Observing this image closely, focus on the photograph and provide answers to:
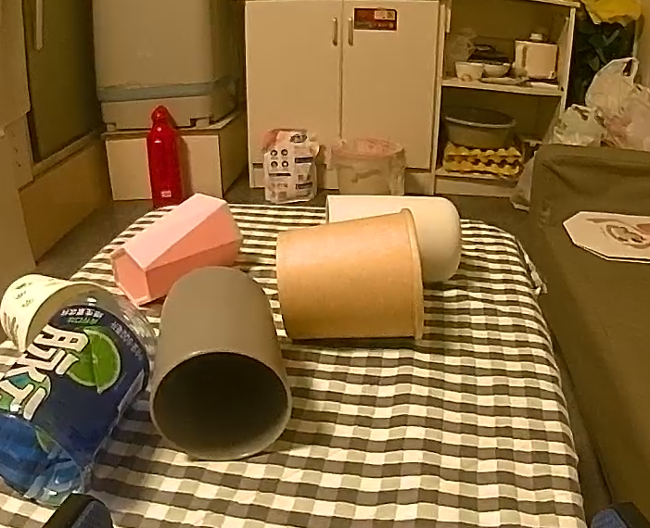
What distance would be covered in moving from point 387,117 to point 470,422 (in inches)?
73.12

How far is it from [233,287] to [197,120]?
1.844 m

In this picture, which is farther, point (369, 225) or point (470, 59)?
point (470, 59)

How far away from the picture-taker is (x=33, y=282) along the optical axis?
34.6 cm

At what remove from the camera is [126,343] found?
11.48 inches

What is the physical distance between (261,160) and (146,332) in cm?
191.9

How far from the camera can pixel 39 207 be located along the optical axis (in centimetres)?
171.5

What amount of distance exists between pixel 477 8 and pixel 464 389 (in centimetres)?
207.6

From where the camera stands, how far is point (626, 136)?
1.841 m

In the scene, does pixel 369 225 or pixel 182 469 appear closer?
pixel 182 469

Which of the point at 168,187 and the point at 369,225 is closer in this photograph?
the point at 369,225

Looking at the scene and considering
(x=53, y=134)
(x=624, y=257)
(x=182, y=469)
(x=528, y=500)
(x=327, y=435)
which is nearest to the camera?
(x=528, y=500)

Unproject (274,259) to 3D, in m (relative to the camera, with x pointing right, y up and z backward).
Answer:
(-0.045, 0.004, -0.501)

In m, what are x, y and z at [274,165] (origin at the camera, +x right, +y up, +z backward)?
(-0.183, 0.356, -2.038)

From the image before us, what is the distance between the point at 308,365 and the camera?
14.03 inches

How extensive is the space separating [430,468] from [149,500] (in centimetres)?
14.3

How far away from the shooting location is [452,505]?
249 millimetres

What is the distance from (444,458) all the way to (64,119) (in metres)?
1.969

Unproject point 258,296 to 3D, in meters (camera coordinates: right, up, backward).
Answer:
(-0.038, -0.018, -0.326)

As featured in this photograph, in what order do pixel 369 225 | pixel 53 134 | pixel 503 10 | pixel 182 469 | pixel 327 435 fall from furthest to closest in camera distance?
1. pixel 503 10
2. pixel 53 134
3. pixel 369 225
4. pixel 327 435
5. pixel 182 469

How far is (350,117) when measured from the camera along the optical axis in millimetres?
2064

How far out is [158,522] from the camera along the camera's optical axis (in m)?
0.243

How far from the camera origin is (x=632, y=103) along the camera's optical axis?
1848mm
